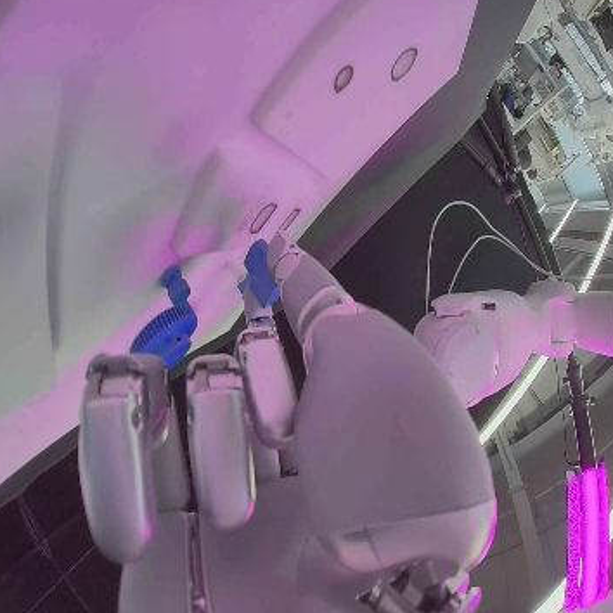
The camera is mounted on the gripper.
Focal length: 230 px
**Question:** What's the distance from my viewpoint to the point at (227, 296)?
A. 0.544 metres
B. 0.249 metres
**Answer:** B.

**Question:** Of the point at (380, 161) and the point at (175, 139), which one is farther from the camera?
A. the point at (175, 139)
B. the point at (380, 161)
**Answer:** B.

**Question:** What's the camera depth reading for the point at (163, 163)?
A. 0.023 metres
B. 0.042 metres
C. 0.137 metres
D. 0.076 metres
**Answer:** D.

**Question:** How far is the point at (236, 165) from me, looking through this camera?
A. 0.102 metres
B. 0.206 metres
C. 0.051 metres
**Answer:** A.

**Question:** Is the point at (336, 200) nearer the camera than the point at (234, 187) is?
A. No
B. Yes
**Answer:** A.

